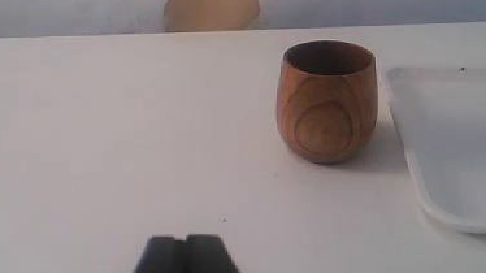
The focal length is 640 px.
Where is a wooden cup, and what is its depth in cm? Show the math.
Pixel: (328, 99)
Endpoints: (277, 102), (377, 102)
Size in pixels = 377 − 277 = 100 px
Physical size ≈ 6.1 cm
Distance = focal length × physical size / size in pixels = 640 × 6.1 / 100 = 39.0 cm
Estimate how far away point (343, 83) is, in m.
0.385
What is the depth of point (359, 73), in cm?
38.6
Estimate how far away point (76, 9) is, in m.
0.648
